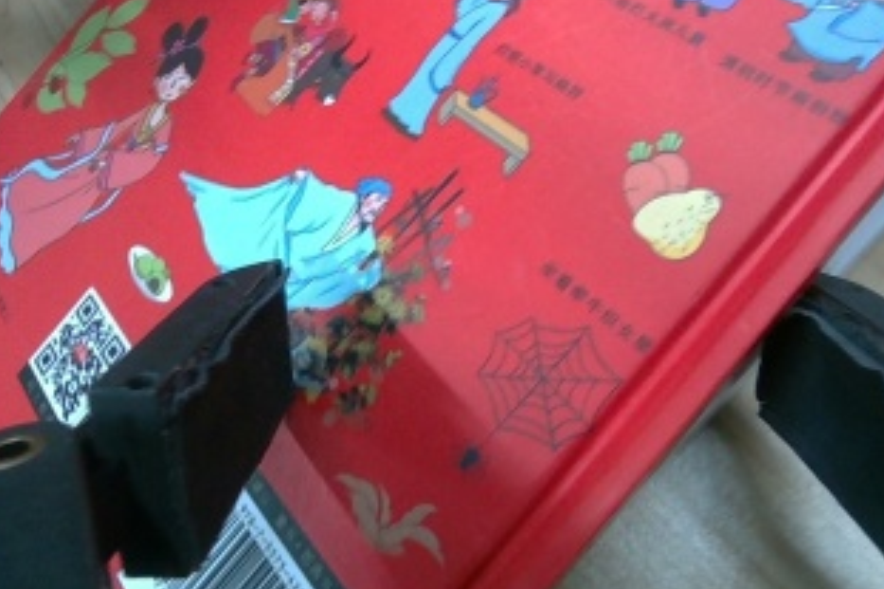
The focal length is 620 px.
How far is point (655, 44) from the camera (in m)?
0.09
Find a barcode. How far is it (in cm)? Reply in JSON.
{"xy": [251, 567], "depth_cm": 8.5}
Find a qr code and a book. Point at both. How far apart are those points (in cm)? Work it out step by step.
Qr code: pixel (83, 345), depth ≈ 11.7 cm
Book: pixel (552, 126), depth ≈ 9.4 cm
Offset across the image ≈ 9.4 cm
Depth offset = 11.7 - 9.4 = 2.3 cm
Total distance = sqrt(offset across the image^2 + depth offset^2) = sqrt(9.4^2 + 2.3^2) = 9.7 cm
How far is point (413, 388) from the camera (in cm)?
8.7
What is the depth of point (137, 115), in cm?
14.6
